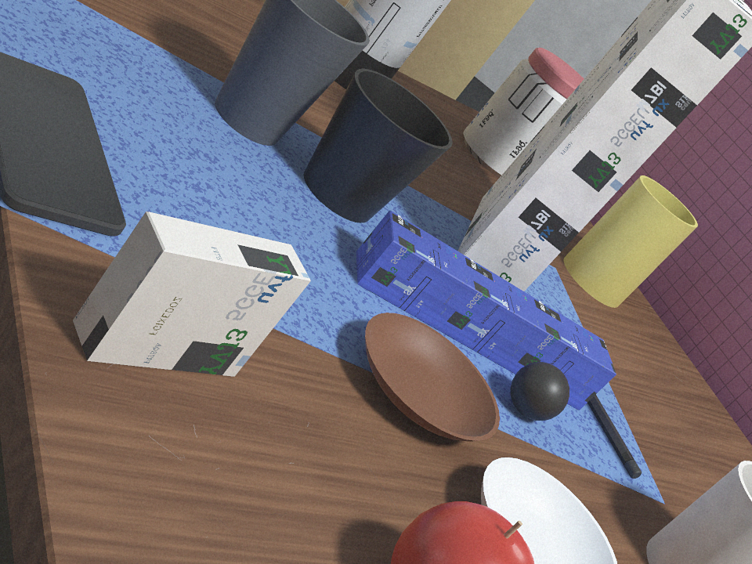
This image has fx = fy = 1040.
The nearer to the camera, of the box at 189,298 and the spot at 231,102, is the box at 189,298.
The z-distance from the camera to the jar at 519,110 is 102.9 cm.
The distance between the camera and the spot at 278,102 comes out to 74.3 cm.
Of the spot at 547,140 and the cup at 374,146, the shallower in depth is the cup at 374,146.
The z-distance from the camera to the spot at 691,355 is 103.9 cm.
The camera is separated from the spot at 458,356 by 67.3 cm.
